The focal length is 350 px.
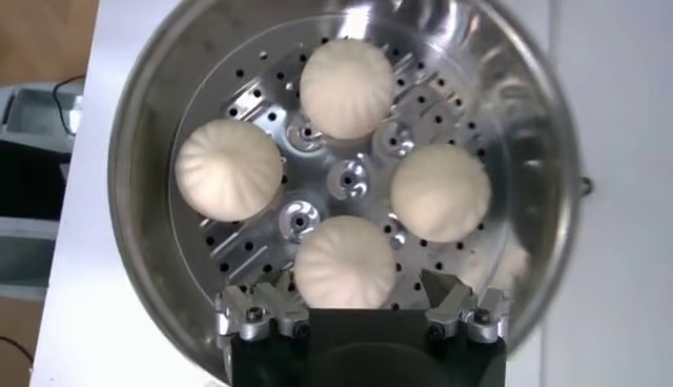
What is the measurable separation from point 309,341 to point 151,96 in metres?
0.182

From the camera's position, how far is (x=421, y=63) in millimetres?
292

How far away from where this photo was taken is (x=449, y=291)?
0.182 metres

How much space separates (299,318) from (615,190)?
496 mm

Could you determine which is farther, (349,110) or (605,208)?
(605,208)

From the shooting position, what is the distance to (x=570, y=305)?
1.425ft

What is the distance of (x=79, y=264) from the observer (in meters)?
0.398

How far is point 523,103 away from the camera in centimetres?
23.8

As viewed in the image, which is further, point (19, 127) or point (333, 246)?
point (19, 127)

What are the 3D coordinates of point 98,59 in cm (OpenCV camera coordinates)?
(-30.1, -16.8, 42.4)

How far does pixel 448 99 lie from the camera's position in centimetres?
29.2

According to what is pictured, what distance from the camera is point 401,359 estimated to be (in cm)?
13.1

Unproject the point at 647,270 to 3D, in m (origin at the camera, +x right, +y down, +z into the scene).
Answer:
(0.401, 0.099, 0.447)

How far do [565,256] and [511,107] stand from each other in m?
0.111

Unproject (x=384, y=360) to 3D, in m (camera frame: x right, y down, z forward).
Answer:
(0.017, 0.063, 0.131)

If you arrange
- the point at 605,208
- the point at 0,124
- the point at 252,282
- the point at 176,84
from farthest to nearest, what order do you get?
1. the point at 0,124
2. the point at 605,208
3. the point at 252,282
4. the point at 176,84

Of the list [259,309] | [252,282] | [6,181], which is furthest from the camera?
[6,181]

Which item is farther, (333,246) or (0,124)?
(0,124)

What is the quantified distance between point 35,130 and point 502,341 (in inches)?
49.25

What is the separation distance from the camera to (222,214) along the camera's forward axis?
235mm

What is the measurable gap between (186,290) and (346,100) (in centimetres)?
17.5

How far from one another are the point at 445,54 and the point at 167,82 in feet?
0.707

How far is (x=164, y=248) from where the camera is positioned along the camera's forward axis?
0.237m
